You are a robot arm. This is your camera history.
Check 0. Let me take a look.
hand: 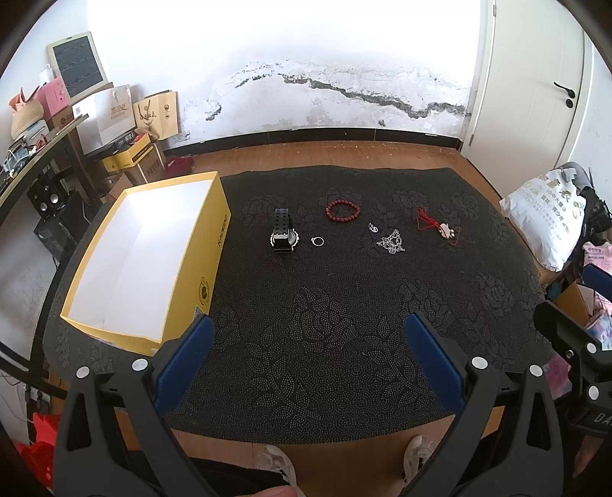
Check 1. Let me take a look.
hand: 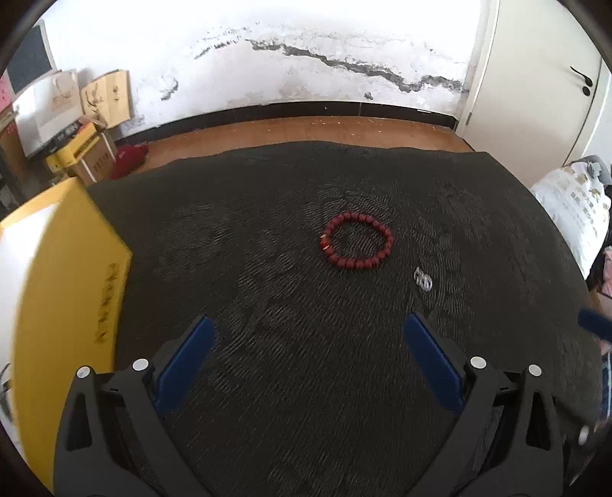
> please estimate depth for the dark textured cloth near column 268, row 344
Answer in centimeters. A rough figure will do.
Its depth is about 16 centimeters.
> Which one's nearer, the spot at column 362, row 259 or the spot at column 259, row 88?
It's the spot at column 362, row 259.
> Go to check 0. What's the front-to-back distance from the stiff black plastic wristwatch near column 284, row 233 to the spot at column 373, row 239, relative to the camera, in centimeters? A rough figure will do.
by 5 centimeters
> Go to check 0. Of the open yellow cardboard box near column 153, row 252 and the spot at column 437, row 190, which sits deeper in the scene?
That would be the spot at column 437, row 190.
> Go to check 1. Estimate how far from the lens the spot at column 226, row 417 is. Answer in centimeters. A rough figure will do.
It's roughly 12 centimeters from the lens.
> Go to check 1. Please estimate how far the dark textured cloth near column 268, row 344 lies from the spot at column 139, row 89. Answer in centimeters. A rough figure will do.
It comes to 158 centimeters.
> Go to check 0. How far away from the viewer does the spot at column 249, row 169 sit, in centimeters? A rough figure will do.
Maybe 139 centimeters.
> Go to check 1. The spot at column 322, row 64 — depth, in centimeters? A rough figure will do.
104 centimeters.
